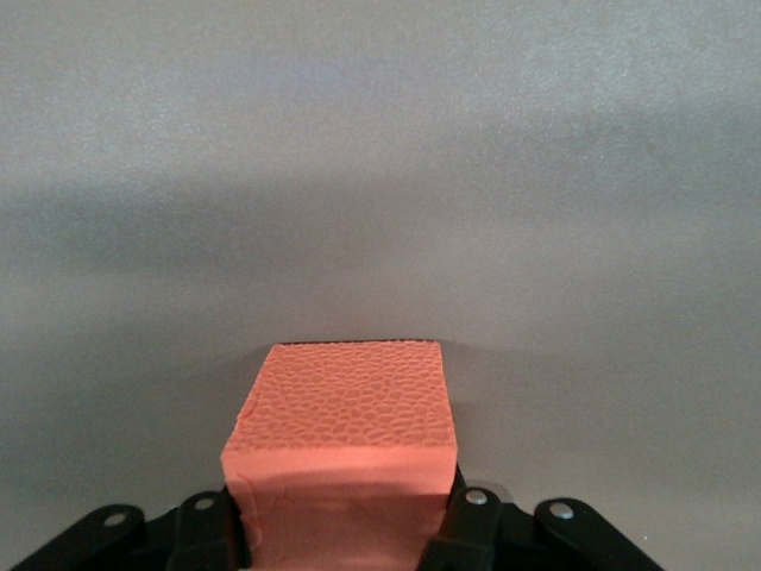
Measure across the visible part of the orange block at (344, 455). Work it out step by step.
Actual size ≈ 5.7 cm
Edges: (222, 455), (456, 455)
Size in pixels = 456 − 222 = 234 px
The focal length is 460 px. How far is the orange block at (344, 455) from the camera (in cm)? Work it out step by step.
Distance = focal length × actual size / size in pixels = 460 × 5.7 / 234 = 11.2 cm
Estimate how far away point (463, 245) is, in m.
0.15
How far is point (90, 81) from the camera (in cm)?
13.5
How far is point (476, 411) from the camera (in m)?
0.17
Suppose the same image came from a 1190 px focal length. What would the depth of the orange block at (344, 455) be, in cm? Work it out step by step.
Distance = focal length × actual size / size in pixels = 1190 × 5.7 / 234 = 29.0 cm
